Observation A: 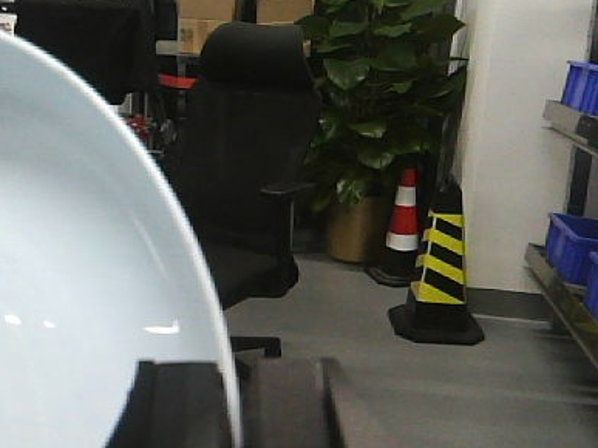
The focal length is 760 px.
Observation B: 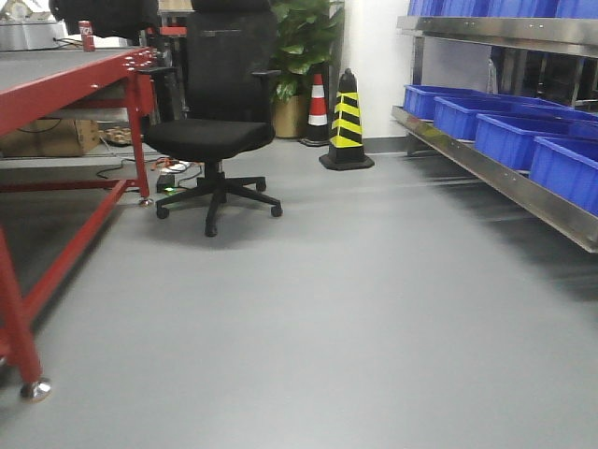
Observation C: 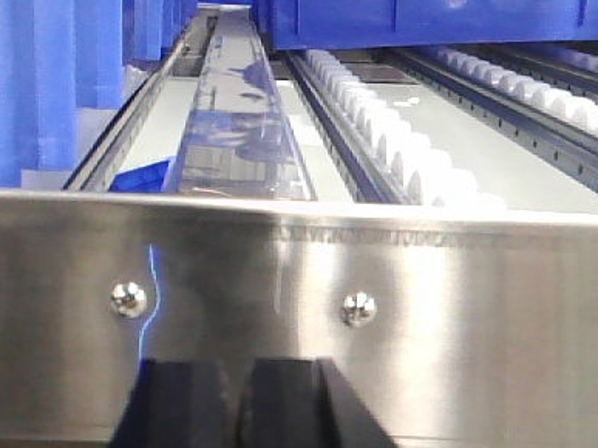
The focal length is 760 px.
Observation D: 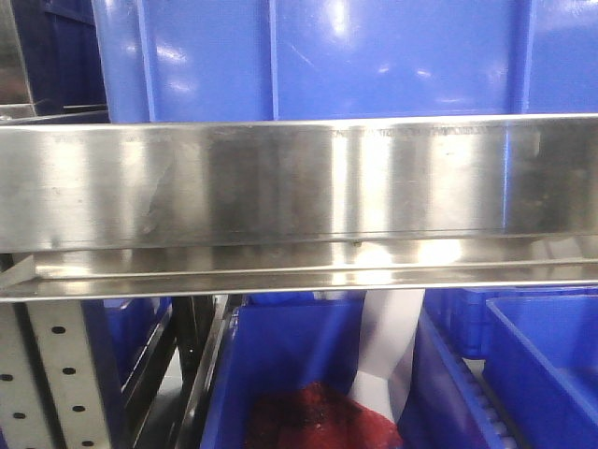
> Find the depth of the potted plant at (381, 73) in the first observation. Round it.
The potted plant at (381, 73) in the first observation sits about 3.1 m away.
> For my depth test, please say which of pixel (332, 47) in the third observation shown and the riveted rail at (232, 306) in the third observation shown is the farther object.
Pixel (332, 47) in the third observation shown lies farther out.
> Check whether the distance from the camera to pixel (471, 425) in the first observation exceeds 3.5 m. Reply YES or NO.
NO
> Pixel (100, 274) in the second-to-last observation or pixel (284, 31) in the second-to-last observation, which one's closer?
Pixel (100, 274) in the second-to-last observation is closest.
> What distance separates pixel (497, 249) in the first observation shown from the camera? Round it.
Roughly 2.9 m from the viewpoint.
